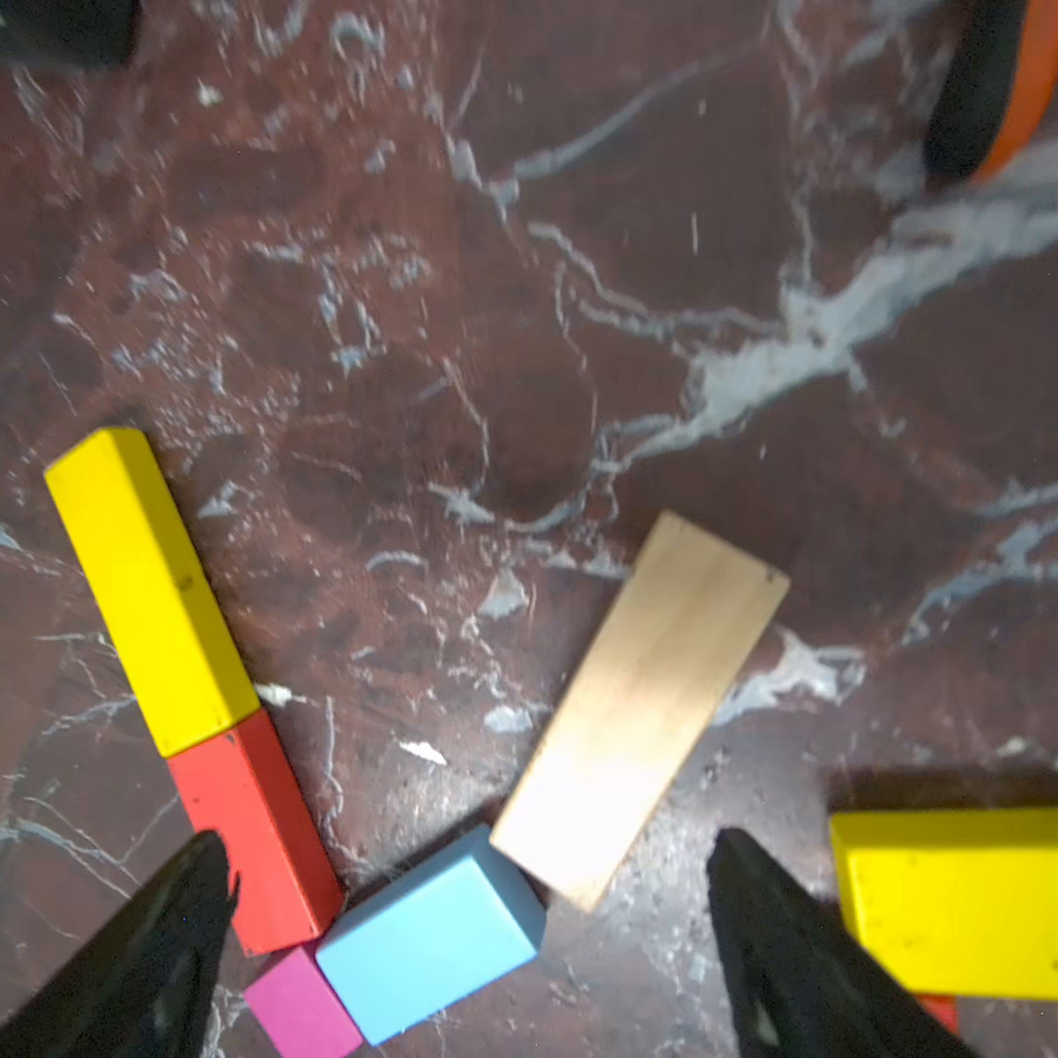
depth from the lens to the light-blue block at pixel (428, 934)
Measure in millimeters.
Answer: The light-blue block at pixel (428, 934) has a depth from the camera of 158 mm.
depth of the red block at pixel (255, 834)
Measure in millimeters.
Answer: The red block at pixel (255, 834) has a depth from the camera of 172 mm.
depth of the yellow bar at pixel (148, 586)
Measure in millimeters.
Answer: The yellow bar at pixel (148, 586) has a depth from the camera of 176 mm.
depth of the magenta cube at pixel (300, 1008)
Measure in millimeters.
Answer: The magenta cube at pixel (300, 1008) has a depth from the camera of 172 mm.
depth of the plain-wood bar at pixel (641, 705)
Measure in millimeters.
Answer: The plain-wood bar at pixel (641, 705) has a depth from the camera of 137 mm.
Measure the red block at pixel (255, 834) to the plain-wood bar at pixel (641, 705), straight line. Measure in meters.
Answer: The actual distance between the red block at pixel (255, 834) and the plain-wood bar at pixel (641, 705) is close to 0.116 m.
